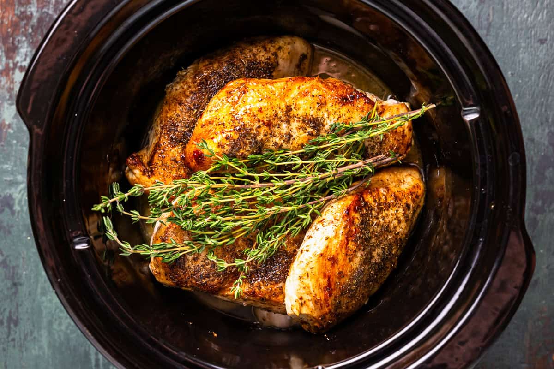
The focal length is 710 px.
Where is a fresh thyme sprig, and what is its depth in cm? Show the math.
Position in the image: (255, 196)
Edges: (117, 243), (433, 104)
Size in pixels = sqrt((433 - 117)**2 + (243 - 104)**2) = 345 px
Actual size ~ 18.5 cm
Distance = focal length * actual size / size in pixels = 710 * 18.5 / 345 = 38.1 cm
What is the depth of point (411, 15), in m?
0.37
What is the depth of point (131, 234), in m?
0.44
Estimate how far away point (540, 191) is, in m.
0.44
